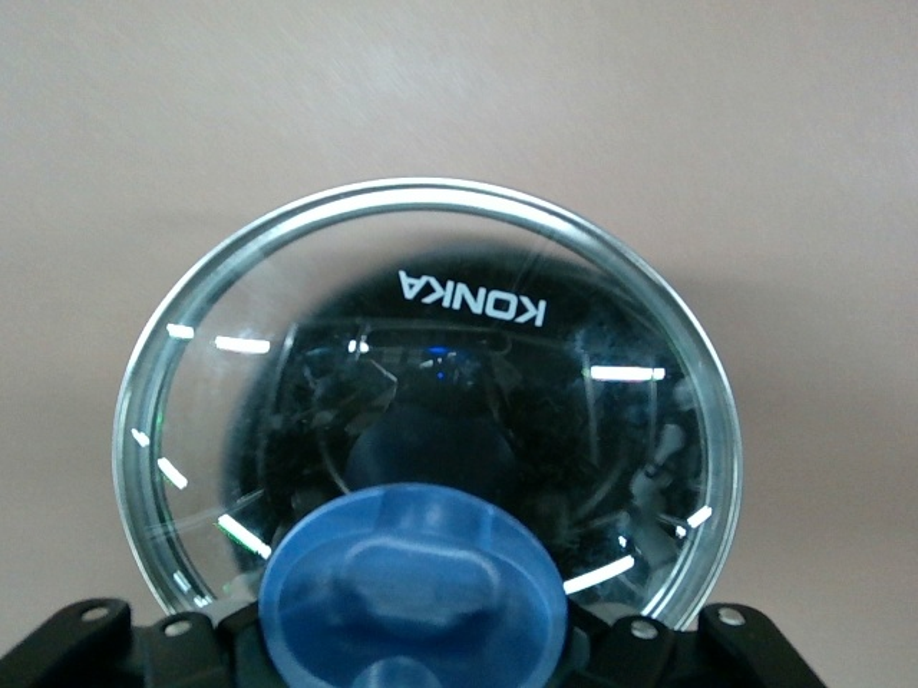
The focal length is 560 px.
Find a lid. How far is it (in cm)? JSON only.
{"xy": [448, 333], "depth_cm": 18.5}
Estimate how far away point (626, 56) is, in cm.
22.4
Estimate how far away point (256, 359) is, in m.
0.222
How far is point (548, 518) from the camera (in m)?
0.185
